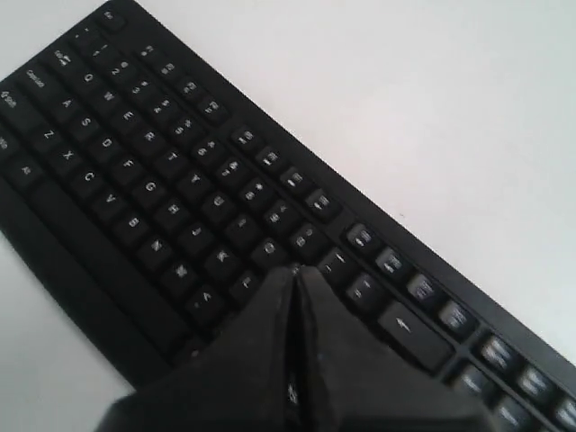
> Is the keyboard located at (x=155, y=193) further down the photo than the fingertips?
no
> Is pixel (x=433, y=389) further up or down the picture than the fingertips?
down
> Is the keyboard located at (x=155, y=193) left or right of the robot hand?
left
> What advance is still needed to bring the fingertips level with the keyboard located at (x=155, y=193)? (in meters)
0.121 m
